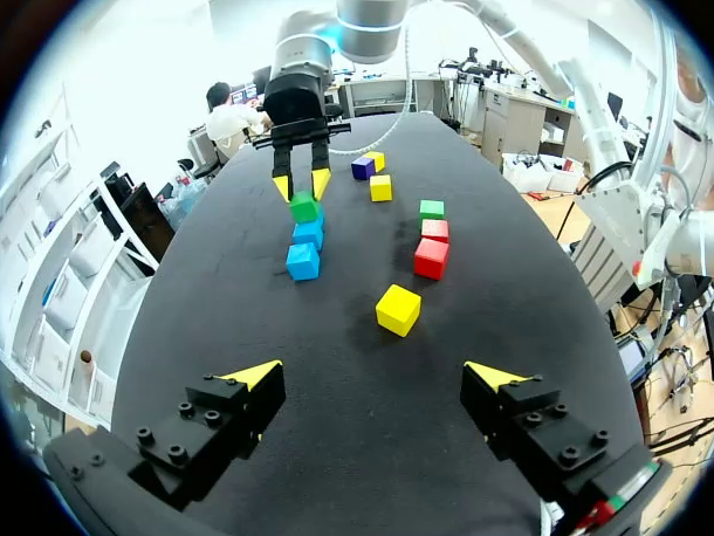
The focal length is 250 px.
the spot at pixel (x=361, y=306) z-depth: 25cm
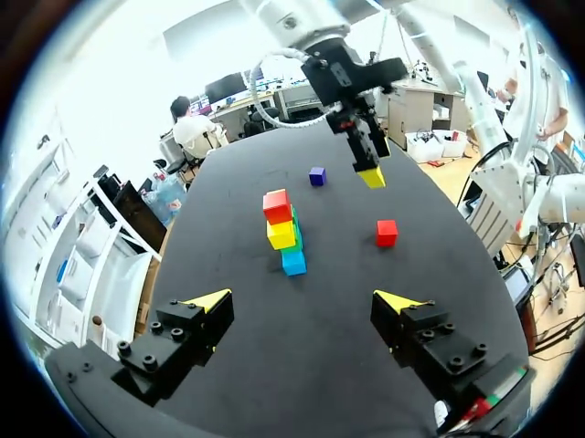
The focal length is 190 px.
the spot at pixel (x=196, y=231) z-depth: 42cm
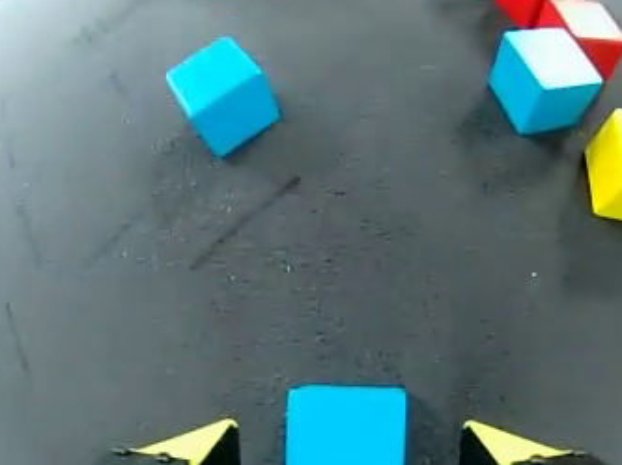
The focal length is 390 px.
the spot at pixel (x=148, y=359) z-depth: 13cm
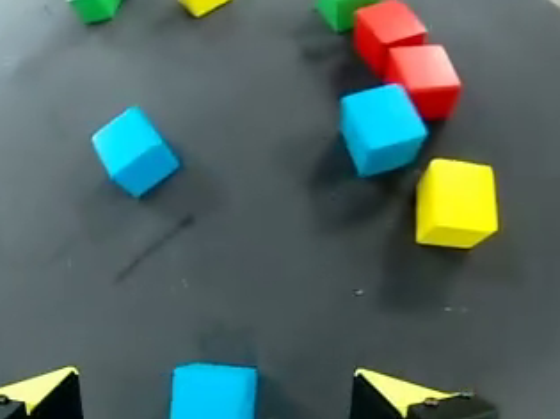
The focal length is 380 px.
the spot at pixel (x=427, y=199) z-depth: 16cm
